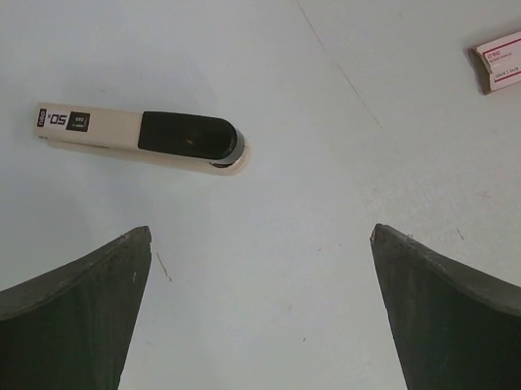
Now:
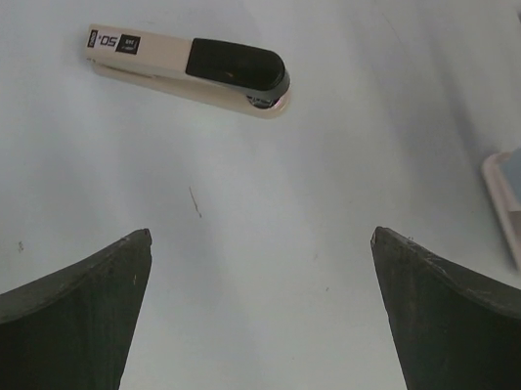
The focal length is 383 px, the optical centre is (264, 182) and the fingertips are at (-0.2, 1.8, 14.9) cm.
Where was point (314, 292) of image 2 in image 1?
[291, 343]
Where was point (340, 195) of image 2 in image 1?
[310, 246]
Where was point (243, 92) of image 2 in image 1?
[199, 159]
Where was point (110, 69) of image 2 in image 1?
[64, 143]
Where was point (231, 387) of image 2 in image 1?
out of view
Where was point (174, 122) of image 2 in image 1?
[134, 188]
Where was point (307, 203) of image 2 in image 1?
[277, 257]
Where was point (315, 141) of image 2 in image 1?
[278, 194]
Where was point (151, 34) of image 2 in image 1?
[101, 109]
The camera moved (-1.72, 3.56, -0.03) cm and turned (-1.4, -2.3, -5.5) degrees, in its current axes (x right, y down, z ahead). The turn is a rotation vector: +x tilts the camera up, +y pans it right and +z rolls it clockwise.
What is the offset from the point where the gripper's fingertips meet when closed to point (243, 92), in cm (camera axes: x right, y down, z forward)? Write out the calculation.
Same point in image 1: (199, 159)
Lens distortion: small
Corrected for the turn = (199, 159) rotated by (1.4, 2.3, 5.5) degrees = (218, 144)
Shift in y = 144 - 92 = 52 px
Pixels from centre = 144 - 182 = -38 px
Depth = (focal length × move down - pixels from centre × move ahead) / shift = (383 × 3.56 - (-38) × (-0.03)) / 52 = (1363.48 - 1.14) / 52 = 1362.34 / 52 = 26.2 cm
Right of the camera = (x - centre x) × depth / focal length = (243 - 264) × 26.2 / 383 = -1.4 cm
Down from the camera = (y - centre y) × depth / focal length = (92 - 182) × 26.2 / 383 = -6.2 cm
Offset = (right, down, depth) - fingertips = (-1.4, -6.2, 26.2) - (-0.2, 1.8, 14.9) = (-1.2, -8.0, 11.3) cm
Between the fingers? no
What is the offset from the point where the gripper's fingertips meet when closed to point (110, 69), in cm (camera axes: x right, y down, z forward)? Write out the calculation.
Same point in image 1: (64, 143)
Lens distortion: small
Corrected for the turn = (64, 143) rotated by (1.4, 2.3, 5.5) degrees = (88, 116)
Shift in y = 116 - 69 = 47 px
Pixels from centre = 116 - 182 = -66 px
Depth = (focal length × move down - pixels from centre × move ahead) / shift = (383 × 3.56 - (-66) × (-0.03)) / 47 = (1363.48 - 1.98) / 47 = 1361.5 / 47 = 29.0 cm
Right of the camera = (x - centre x) × depth / focal length = (110 - 264) × 29.0 / 383 = -11.7 cm
Down from the camera = (y - centre y) × depth / focal length = (69 - 182) × 29.0 / 383 = -8.6 cm
Offset = (right, down, depth) - fingertips = (-11.7, -8.6, 29.0) - (-0.2, 1.8, 14.9) = (-11.5, -10.4, 14.1) cm
Between the fingers? no
